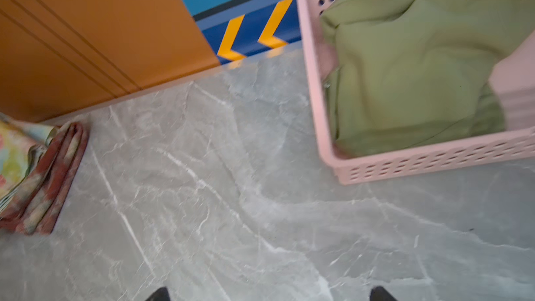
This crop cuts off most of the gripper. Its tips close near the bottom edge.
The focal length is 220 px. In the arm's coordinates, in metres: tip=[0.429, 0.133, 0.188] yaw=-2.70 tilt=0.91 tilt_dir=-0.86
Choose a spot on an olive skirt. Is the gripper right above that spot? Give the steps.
Olive skirt: pixel (406, 72)
Where the gripper would land: (317, 282)
Gap right in the picture ≈ 0.118 m
Gap up in the picture ≈ 0.195 m
Picture right, in the arm's axes = (cos(yaw), sin(yaw)) = (cos(-2.70), sin(-2.70)) = (-0.904, -0.427)
Picture up, in the arm's axes = (-sin(yaw), cos(yaw)) = (0.427, -0.904)
Move = gap right * picture right + gap up * picture up = 0.118 * (-0.904, -0.427) + 0.195 * (0.427, -0.904) = (-0.023, -0.227) m
New position = tip + move = (0.429, 0.133) + (-0.023, -0.227) = (0.406, -0.094) m
Length of the move = sqrt((-0.023)^2 + (-0.227)^2) = 0.228 m
Lined up (within 0.02 m)? 0.228 >= 0.02, so no
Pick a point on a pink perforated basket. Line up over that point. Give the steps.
Pink perforated basket: pixel (440, 161)
Where the gripper would land: (317, 282)
Gap right in the picture ≈ 0.132 m
Gap up in the picture ≈ 0.102 m
Picture right, in the arm's axes = (cos(yaw), sin(yaw)) = (cos(-2.70), sin(-2.70)) = (-0.904, -0.427)
Picture up, in the arm's axes = (-sin(yaw), cos(yaw)) = (0.427, -0.904)
Move = gap right * picture right + gap up * picture up = 0.132 * (-0.904, -0.427) + 0.102 * (0.427, -0.904) = (-0.076, -0.149) m
New position = tip + move = (0.429, 0.133) + (-0.076, -0.149) = (0.353, -0.016) m
Length of the move = sqrt((-0.076)^2 + (-0.149)^2) = 0.167 m
Lined up already (within 0.02 m)? 0.167 >= 0.02, so no
